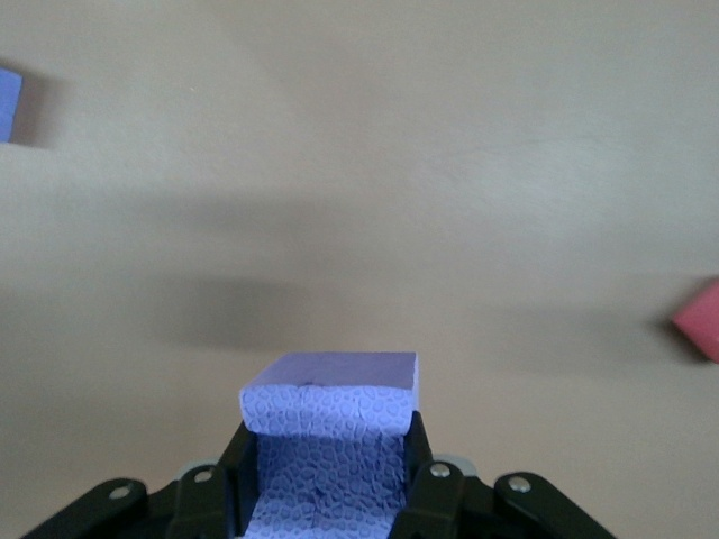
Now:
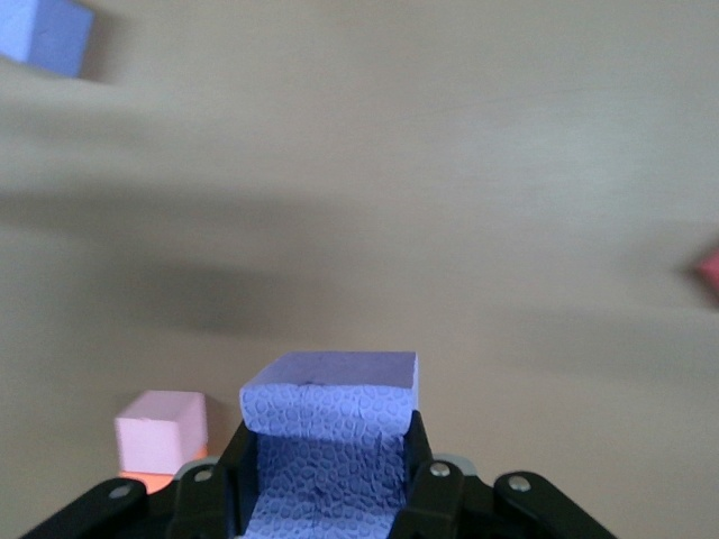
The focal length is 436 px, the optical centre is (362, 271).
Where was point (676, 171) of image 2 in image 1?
[642, 221]
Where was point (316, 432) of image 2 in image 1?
moved
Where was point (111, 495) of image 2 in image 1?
on the gripper
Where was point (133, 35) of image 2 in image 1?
[66, 97]
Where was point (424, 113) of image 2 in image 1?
[374, 170]
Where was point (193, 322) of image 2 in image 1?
[144, 391]
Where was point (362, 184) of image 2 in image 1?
[313, 245]
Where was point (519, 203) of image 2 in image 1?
[479, 260]
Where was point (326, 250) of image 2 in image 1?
[279, 314]
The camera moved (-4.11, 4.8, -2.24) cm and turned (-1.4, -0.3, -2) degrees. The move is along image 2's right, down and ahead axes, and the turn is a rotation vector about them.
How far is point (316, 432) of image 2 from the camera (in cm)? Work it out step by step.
Same point in image 1: it moved, so can't triangulate
Depth by eye ≈ 13.7 cm
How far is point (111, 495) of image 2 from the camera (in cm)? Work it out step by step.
Same point in image 1: it moves with the camera, so can't triangulate
Depth by eye ≈ 10.3 cm
